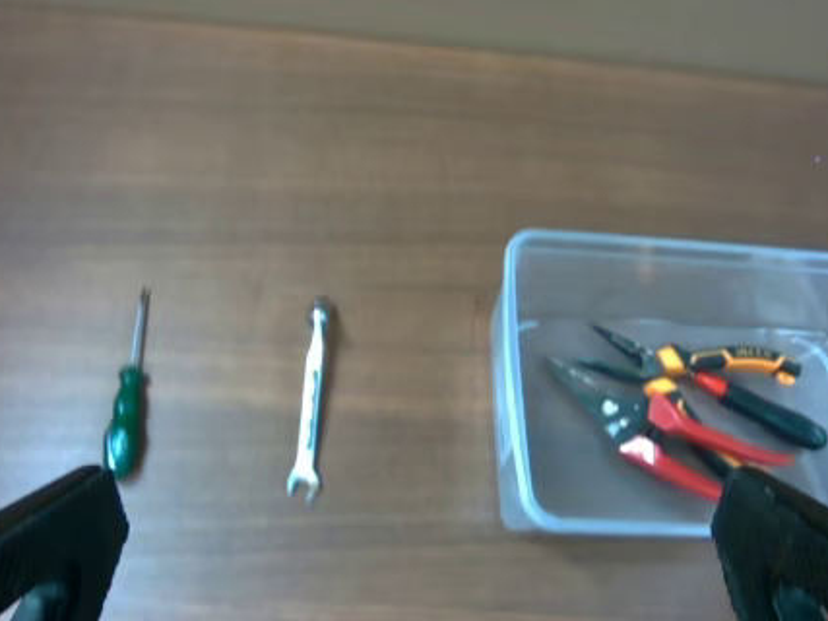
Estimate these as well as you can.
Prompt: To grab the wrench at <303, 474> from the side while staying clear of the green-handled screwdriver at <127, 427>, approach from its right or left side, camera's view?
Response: Right.

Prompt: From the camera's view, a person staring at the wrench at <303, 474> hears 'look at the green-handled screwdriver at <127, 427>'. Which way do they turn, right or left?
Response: Left.

